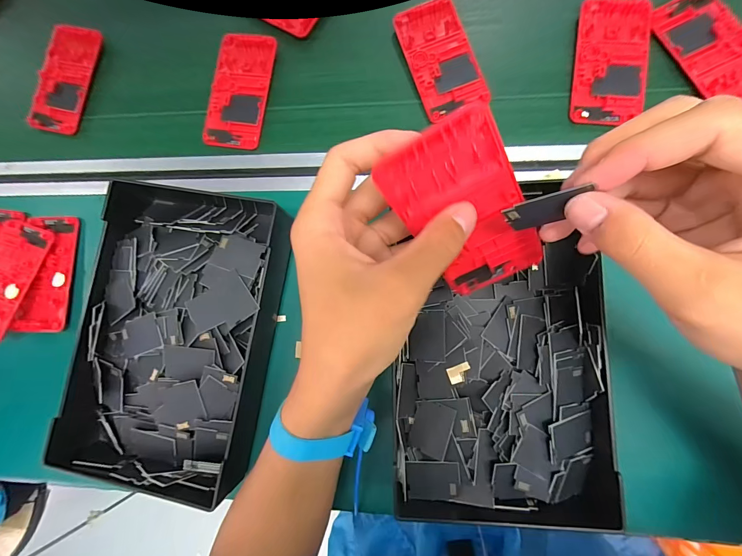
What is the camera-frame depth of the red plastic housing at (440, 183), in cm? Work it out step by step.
Edges: (427, 128), (493, 283)
Physical size parallel to the image plane ≈ 9.7 cm
Size in the image = √((493 − 427)² + (283 − 128)²) = 168 px
Focal length ≈ 350 px
Distance from the camera = focal length × physical size / size in the image = 350 × 9.7 / 168 = 20.2 cm
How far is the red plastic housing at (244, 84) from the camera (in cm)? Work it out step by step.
Edges: (250, 34), (229, 147)
Physical size parallel to the image plane ≈ 12.2 cm
Size in the image = √((250 − 229)² + (147 − 34)²) = 115 px
Distance from the camera = focal length × physical size / size in the image = 350 × 12.2 / 115 = 37.1 cm
